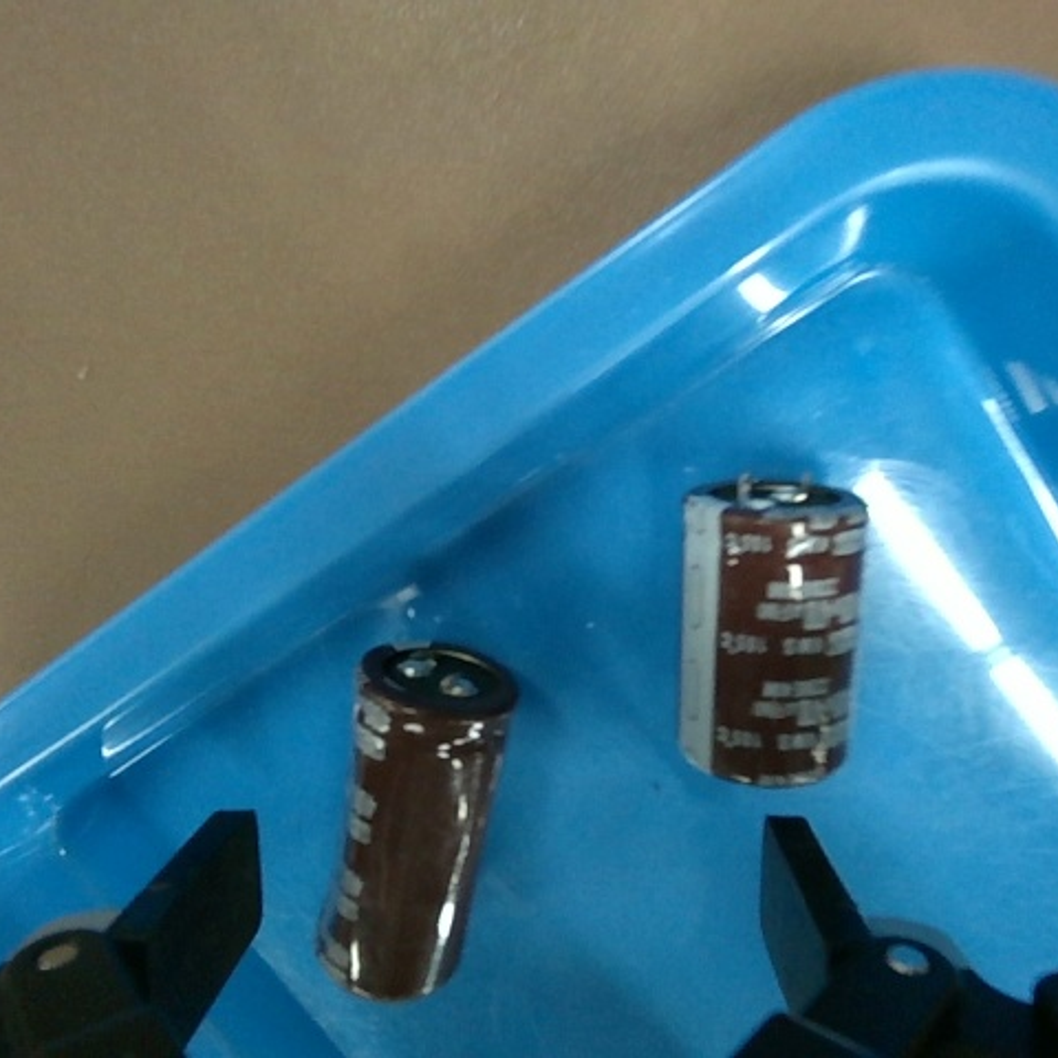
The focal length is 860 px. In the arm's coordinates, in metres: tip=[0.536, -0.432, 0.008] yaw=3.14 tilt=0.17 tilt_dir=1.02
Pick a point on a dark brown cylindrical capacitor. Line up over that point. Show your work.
Dark brown cylindrical capacitor: at (433, 704)
Spot straight below the gripper: (520, 825)
Gap right in the picture ~ -0.011 m
Gap up in the picture ~ 0.037 m
Picture right, in the arm's axes = (cos(yaw), sin(yaw)) = (cos(3.14), sin(3.14)) = (-1.000, 0.002)
Picture up, in the arm's axes = (-sin(yaw), cos(yaw)) = (-0.002, -1.000)
Move = gap right * picture right + gap up * picture up = -0.011 * (-1.000, 0.002) + 0.037 * (-0.002, -1.000) = (0.011, -0.037) m
Goal = tip + move = (0.536, -0.432) + (0.011, -0.037) = (0.547, -0.469) m
Distance to move = sqrt(0.011**2 + (-0.037)**2) = 0.039 m
Lined up before moving (within 0.02 m)? 0.039 >= 0.02, so no
